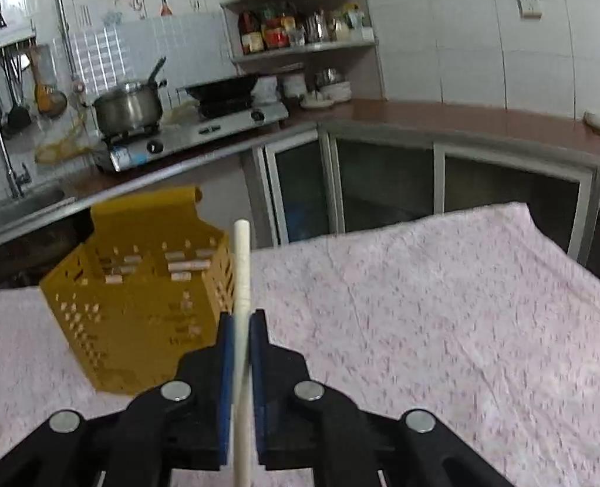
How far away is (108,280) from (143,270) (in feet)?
0.147

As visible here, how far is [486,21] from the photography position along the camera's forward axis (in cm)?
117.4

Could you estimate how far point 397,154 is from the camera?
4.055 feet

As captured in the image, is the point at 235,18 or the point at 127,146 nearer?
the point at 127,146

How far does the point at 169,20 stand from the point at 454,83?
1.369 m

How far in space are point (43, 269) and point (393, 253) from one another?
1025mm

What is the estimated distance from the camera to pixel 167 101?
1516 millimetres

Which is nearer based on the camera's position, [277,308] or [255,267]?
[277,308]

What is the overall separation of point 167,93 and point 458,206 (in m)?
1.336

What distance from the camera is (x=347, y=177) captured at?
148.2 cm

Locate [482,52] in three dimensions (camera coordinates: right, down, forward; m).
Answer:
(0.831, -0.798, 1.271)

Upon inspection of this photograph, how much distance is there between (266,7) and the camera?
156.6 centimetres

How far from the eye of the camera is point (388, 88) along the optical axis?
1.714 m

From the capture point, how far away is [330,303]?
387 millimetres

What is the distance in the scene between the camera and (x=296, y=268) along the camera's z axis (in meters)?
0.460

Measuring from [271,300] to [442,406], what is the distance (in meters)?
0.224

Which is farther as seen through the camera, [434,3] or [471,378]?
[434,3]

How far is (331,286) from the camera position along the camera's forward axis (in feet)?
1.360

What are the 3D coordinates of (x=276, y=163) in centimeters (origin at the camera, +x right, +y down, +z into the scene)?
(-8.6, -29.7, 133.3)

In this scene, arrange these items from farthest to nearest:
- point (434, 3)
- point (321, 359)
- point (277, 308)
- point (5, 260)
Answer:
point (434, 3)
point (5, 260)
point (277, 308)
point (321, 359)

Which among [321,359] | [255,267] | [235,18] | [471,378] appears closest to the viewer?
[471,378]

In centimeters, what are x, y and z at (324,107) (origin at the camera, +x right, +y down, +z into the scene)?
(13.9, -66.9, 171.1)

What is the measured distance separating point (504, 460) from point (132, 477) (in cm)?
25.7
